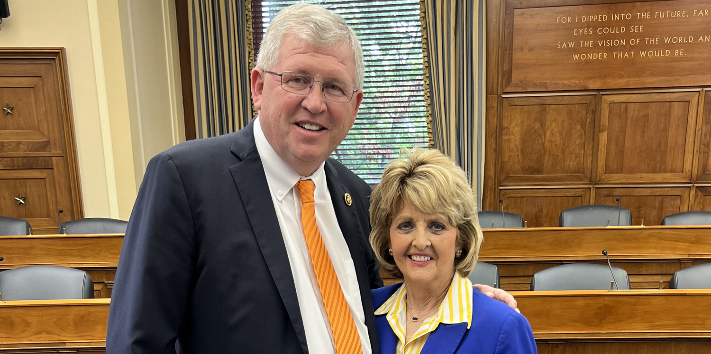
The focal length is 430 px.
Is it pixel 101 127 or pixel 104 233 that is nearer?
pixel 104 233

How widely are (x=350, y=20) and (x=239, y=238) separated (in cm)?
499

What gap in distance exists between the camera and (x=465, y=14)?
523 cm

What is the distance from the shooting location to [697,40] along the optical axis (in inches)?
199

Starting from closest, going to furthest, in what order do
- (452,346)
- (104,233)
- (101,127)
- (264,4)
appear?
1. (452,346)
2. (104,233)
3. (101,127)
4. (264,4)

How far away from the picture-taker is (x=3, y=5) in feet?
14.4

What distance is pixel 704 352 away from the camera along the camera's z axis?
2.11 m

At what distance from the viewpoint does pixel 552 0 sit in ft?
16.8

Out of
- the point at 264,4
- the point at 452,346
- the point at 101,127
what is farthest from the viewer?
the point at 264,4

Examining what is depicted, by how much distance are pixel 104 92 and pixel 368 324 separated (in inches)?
175

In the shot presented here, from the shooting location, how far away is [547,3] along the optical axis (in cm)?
513

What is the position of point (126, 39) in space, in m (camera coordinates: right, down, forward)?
(-2.40, -1.44, 4.48)

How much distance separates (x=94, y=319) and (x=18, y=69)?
392 cm

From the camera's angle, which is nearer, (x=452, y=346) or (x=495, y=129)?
(x=452, y=346)

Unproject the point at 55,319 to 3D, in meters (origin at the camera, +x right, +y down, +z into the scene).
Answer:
(-1.56, 0.74, 2.22)

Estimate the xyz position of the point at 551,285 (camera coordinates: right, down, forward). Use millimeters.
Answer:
(1201, 665, 2621)

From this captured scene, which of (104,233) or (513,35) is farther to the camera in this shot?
(513,35)

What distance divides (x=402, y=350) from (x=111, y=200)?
4522 millimetres

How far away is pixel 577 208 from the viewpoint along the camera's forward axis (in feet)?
13.8

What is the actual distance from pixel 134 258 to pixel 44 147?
16.3ft

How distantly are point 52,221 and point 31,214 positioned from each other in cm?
27

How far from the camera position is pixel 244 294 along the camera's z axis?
40.2 inches

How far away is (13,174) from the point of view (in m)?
4.91
